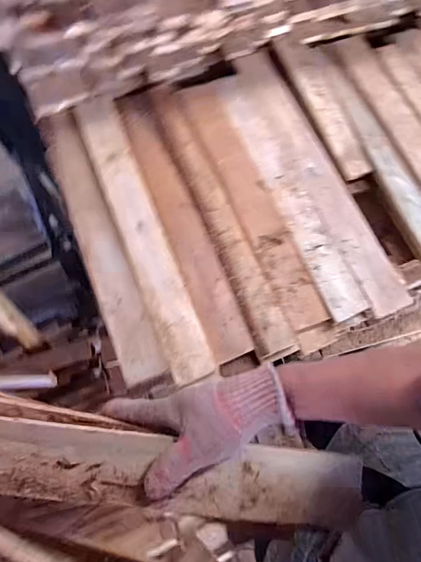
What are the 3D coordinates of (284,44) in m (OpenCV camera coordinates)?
(0.144, -0.458, 0.736)

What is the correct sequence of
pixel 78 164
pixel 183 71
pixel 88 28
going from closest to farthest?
pixel 88 28
pixel 78 164
pixel 183 71

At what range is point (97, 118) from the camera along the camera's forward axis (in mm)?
660

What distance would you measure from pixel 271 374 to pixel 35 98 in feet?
1.888

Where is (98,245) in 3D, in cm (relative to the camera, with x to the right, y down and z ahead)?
(-16.7, -5.3, 58.3)

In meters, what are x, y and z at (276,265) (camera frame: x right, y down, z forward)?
(0.101, -0.025, 0.588)

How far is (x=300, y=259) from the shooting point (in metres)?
0.596

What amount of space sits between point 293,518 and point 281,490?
0.080ft

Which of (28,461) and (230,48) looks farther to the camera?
(230,48)

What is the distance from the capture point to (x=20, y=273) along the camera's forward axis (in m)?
2.406

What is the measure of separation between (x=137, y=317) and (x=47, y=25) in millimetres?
432

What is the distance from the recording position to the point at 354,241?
1.953ft

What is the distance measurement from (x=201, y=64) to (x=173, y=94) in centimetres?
8.1

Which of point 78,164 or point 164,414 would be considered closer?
point 164,414

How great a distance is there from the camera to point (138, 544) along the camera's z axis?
967 mm

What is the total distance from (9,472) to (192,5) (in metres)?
0.644

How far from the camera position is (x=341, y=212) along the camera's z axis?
617mm

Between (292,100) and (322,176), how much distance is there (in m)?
0.167

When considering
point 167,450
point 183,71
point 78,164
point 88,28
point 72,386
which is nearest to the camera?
point 167,450

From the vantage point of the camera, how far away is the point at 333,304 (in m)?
0.572

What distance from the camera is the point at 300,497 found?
1.168 feet

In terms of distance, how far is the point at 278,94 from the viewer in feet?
2.286

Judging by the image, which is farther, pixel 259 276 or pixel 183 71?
pixel 183 71
